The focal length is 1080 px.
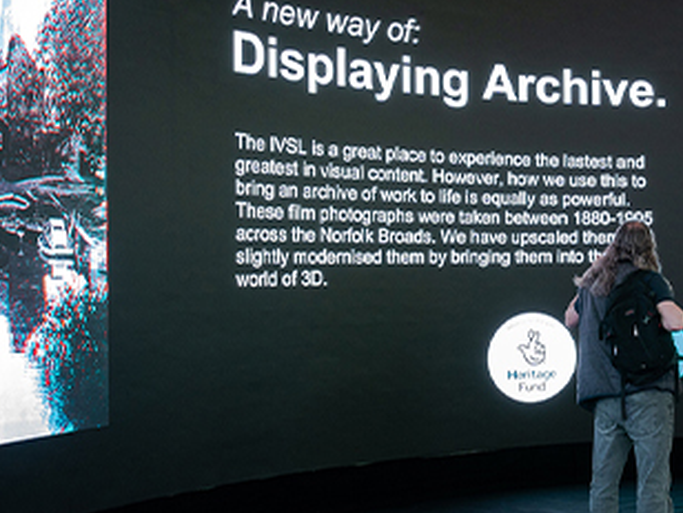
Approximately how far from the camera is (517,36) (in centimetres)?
710

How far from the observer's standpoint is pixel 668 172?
734 centimetres

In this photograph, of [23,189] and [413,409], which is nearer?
[23,189]

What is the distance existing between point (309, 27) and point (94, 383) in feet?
7.83

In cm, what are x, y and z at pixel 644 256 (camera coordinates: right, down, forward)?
(128, 0, 448)

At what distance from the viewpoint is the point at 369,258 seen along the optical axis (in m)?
6.55

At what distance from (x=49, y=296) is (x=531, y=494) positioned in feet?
10.6

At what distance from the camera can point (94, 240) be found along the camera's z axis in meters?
5.33

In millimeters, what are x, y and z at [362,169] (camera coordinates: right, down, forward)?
(135, -518, 6545)

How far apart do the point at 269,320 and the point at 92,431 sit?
1.24m

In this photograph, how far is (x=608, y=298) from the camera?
14.7 ft

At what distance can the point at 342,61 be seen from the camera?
651cm

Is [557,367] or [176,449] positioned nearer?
[176,449]

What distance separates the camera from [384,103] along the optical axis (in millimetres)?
6658

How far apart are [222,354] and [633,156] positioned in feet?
10.4

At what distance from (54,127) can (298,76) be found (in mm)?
1659

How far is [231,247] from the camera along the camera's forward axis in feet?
19.8

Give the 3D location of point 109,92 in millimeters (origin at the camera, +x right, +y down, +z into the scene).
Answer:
(-1088, -793, 5463)

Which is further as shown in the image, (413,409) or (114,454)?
(413,409)

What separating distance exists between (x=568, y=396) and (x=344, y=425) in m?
1.61

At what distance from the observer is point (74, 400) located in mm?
5212
